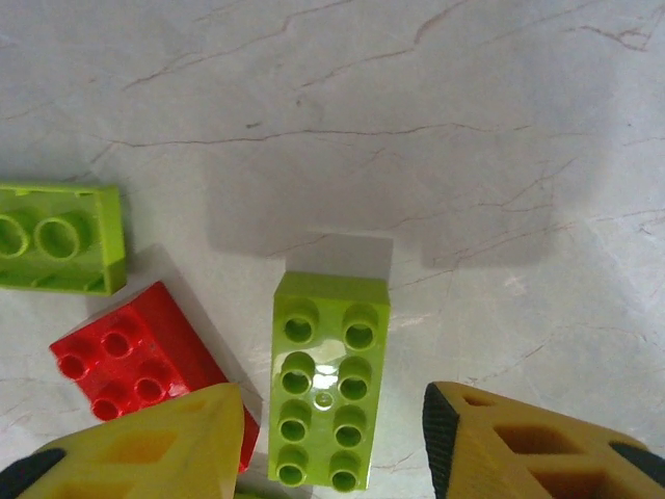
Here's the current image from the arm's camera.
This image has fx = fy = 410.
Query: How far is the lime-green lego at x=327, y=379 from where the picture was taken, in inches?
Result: 4.5 in
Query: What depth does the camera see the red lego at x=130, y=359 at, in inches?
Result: 4.7 in
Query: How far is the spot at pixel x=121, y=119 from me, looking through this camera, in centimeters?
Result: 11.8 cm
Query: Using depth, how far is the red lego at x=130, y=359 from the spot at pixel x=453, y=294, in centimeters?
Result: 9.8 cm
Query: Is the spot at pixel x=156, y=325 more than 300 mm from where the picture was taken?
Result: nope
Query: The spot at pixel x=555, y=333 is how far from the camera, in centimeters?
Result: 12.7 cm
